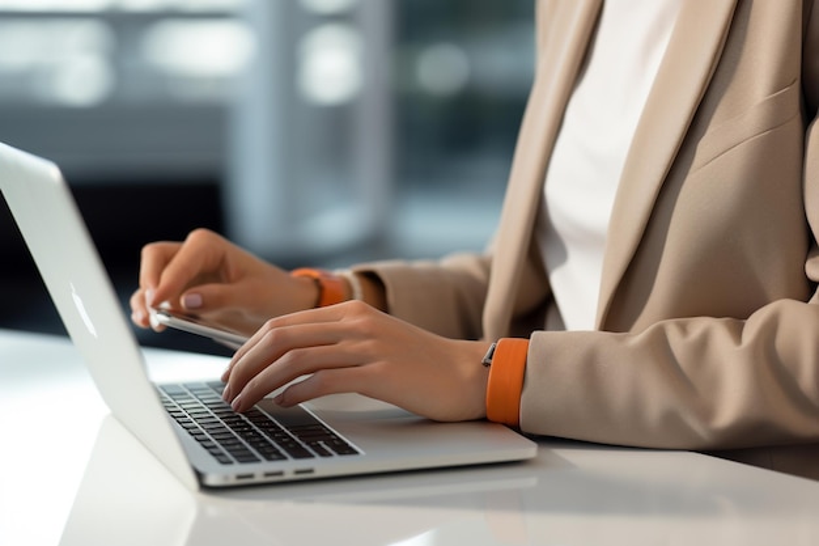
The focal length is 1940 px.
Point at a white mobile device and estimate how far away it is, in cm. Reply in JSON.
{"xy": [195, 327], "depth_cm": 151.2}
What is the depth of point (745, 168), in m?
1.49
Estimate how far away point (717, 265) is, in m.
1.52
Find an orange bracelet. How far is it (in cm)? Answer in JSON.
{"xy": [506, 381], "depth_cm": 142.3}
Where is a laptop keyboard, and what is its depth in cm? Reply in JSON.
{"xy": [250, 427], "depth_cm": 138.8}
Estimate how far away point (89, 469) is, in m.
1.36
